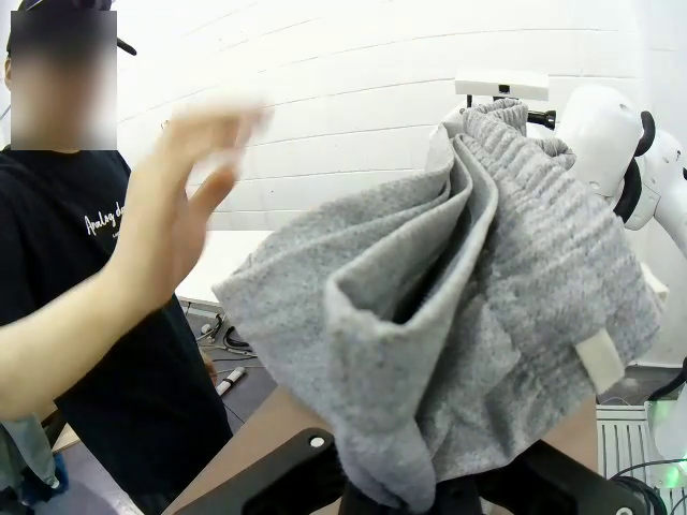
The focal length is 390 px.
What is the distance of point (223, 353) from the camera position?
87.90 inches

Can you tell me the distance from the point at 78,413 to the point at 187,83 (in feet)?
6.266

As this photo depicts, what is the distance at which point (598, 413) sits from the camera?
0.669 meters

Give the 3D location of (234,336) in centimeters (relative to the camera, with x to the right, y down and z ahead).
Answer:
(-68.1, 46.5, 235.6)

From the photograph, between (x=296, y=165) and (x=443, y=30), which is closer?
(x=443, y=30)

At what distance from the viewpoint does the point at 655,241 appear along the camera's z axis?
49.51 inches

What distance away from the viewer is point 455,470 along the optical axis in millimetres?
76

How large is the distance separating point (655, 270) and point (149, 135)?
2.864 m

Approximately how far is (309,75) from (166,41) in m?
0.956

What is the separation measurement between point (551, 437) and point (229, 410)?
5.437 ft

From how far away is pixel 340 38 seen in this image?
146.6cm

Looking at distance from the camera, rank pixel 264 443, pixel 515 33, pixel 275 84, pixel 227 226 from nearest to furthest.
pixel 264 443
pixel 515 33
pixel 275 84
pixel 227 226

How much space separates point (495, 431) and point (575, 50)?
5.179ft

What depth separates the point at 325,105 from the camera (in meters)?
1.643

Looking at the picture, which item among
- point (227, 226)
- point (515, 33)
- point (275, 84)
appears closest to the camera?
point (515, 33)

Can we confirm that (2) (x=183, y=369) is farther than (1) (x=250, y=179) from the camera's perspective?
No

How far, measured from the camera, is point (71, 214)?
0.436 meters

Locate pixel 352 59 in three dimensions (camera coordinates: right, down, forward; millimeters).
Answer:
(41, -860, 1497)

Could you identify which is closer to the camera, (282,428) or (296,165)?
(282,428)

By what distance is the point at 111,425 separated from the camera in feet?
1.650

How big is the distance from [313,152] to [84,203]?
4.605 feet

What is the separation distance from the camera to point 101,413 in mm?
489

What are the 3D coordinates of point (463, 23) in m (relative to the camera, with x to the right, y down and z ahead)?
(0.463, -0.922, 1.252)
